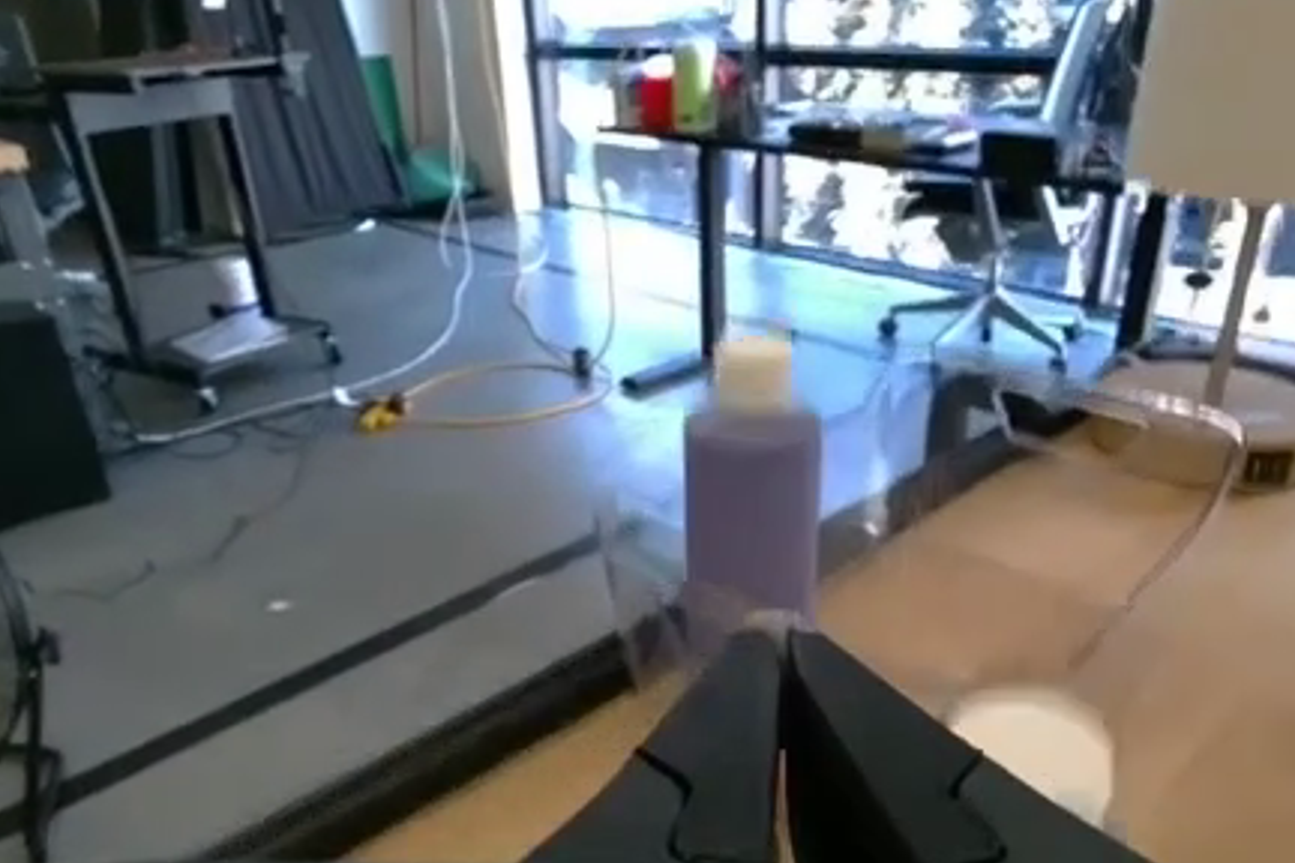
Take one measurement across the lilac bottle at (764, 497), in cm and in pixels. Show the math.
True size: about 4.6 cm
Edge pixels: (687, 497), (819, 497)
Size in pixels = 819 - 687 = 132 px
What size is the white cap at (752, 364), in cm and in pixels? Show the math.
True size: about 2.6 cm
Edge pixels: (752, 337), (752, 412)
Size in pixels = 412 - 337 = 75 px
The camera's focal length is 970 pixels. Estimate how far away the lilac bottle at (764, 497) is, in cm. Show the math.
Depth = focal length * true size / size in pixels = 970 * 4.6 / 132 = 33.8 cm
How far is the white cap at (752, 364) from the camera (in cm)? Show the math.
Depth = focal length * true size / size in pixels = 970 * 2.6 / 75 = 33.6 cm
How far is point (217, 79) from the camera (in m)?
2.88
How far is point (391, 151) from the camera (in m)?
4.83
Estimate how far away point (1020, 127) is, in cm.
206.5
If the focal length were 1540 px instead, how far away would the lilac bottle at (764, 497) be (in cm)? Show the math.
Depth = focal length * true size / size in pixels = 1540 * 4.6 / 132 = 53.7 cm
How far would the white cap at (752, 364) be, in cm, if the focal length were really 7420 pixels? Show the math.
Depth = focal length * true size / size in pixels = 7420 * 2.6 / 75 = 257.2 cm
